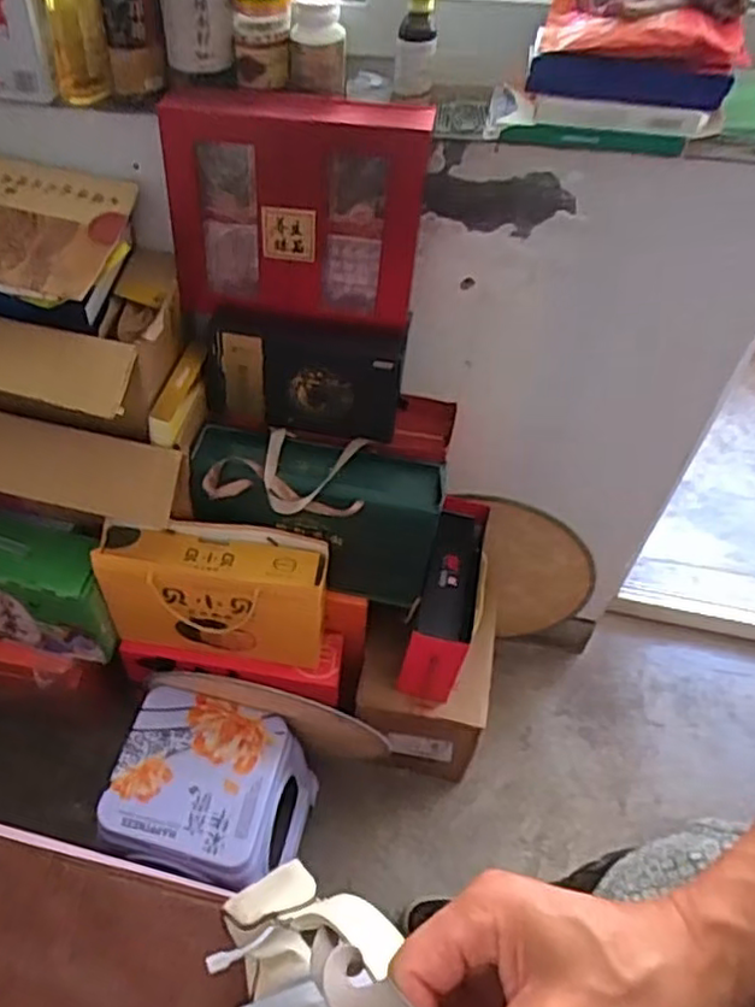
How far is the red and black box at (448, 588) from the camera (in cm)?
129.8
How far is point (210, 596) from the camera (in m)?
1.17
